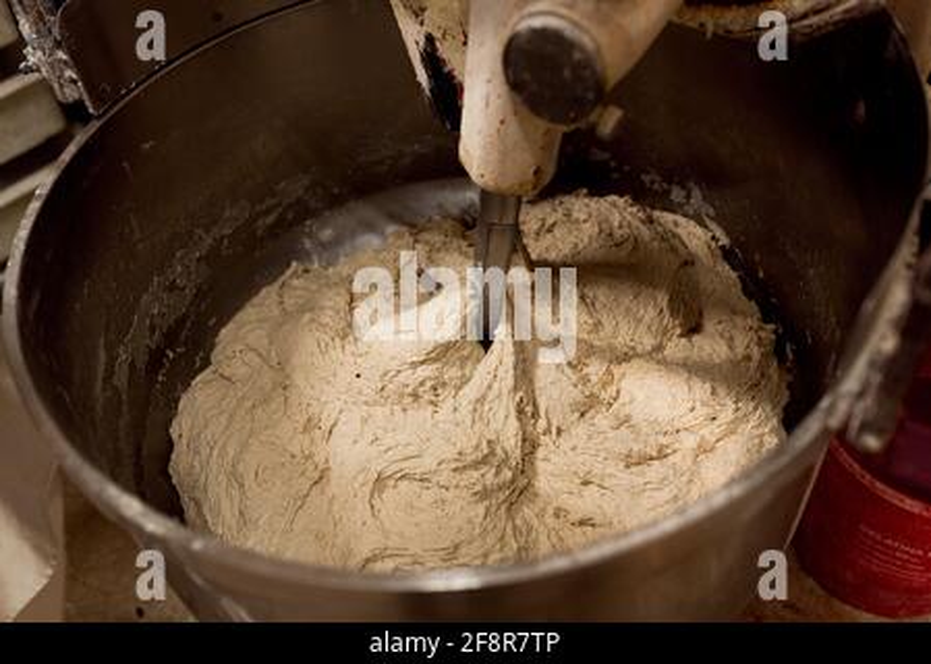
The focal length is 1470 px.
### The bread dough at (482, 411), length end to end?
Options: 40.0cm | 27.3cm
40.0cm

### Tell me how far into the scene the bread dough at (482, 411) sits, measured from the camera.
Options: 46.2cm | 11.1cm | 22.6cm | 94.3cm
94.3cm

